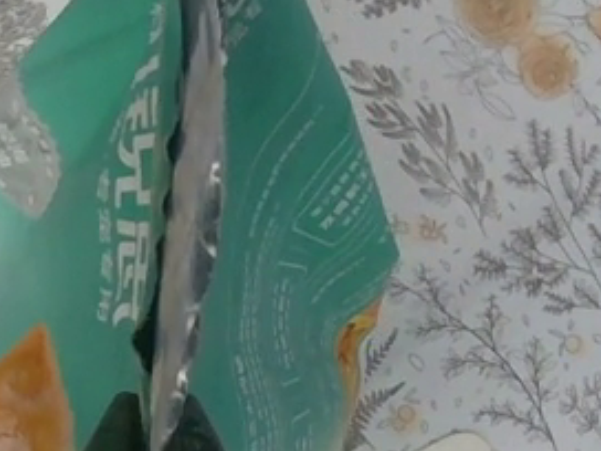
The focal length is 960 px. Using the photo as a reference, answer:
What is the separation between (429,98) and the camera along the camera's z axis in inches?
19.68

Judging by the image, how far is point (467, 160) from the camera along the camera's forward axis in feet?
1.652

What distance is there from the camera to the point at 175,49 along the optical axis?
0.132 metres

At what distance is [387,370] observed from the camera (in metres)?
0.495

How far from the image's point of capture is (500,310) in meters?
0.507

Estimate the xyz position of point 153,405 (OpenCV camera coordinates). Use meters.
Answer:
(-0.019, 0.023, 0.122)

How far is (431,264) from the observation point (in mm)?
500

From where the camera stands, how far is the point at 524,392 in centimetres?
50.9

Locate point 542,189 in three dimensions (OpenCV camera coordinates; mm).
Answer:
(121, -18, 511)

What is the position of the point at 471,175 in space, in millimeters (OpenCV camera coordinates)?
(84, -24, 504)

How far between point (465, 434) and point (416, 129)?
6.22 inches

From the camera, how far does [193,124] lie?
0.130m

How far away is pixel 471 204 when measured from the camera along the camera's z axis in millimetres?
504
